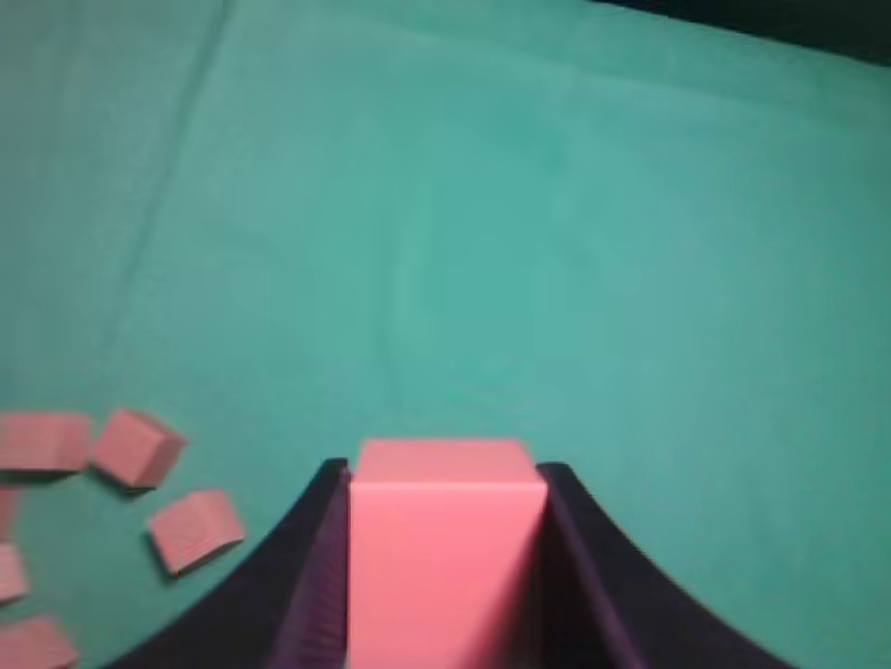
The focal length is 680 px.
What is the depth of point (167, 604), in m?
0.358
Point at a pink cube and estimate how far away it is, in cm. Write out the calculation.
Pixel: (447, 512)
Edges: (350, 554), (533, 554)
Apparent size = 533 - 350 = 183 px
True size ≈ 2.8 cm
Distance from the camera = focal length · true size / apparent size = 680 · 2.8 / 183 = 10.4 cm
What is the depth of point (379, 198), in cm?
40.3
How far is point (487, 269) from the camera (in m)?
0.386
